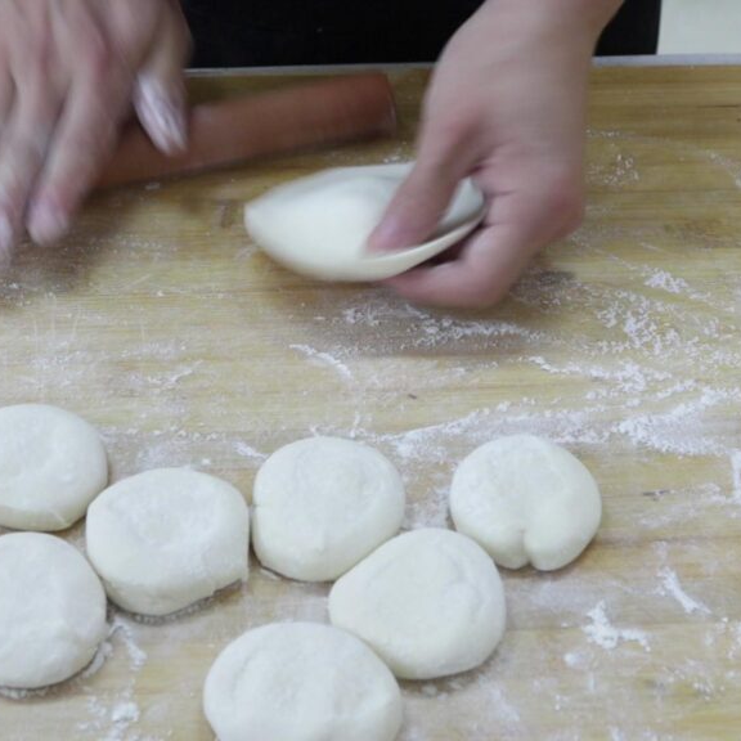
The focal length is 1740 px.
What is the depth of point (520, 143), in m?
0.68
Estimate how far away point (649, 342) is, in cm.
70.4
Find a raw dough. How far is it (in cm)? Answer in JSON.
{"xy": [349, 220], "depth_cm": 69.9}
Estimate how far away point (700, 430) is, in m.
0.68
